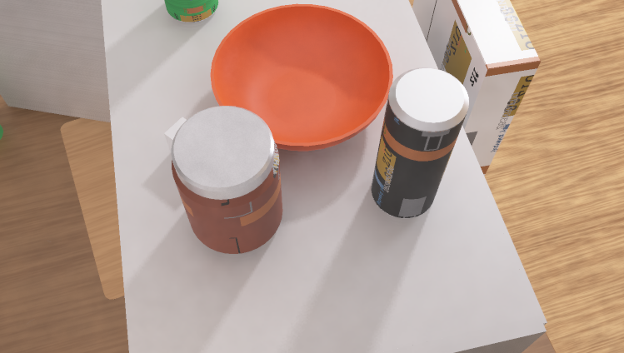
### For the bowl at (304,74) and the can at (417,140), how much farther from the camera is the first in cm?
17.3 cm.

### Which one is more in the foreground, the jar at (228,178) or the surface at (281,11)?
The jar at (228,178).

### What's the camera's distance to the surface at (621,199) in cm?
190.8 cm.

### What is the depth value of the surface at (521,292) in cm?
48.3 cm.

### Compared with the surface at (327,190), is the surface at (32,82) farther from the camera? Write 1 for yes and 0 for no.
1

